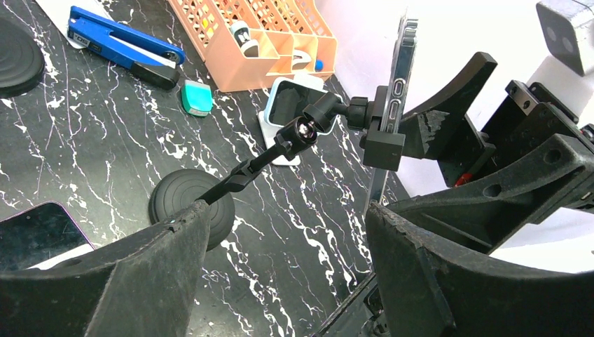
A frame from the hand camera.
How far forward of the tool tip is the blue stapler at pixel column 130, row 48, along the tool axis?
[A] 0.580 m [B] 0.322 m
B
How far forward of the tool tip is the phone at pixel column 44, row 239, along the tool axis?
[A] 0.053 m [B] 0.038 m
A
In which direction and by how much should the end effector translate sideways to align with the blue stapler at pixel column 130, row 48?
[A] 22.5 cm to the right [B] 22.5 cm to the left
B
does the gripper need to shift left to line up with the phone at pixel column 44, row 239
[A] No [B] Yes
B
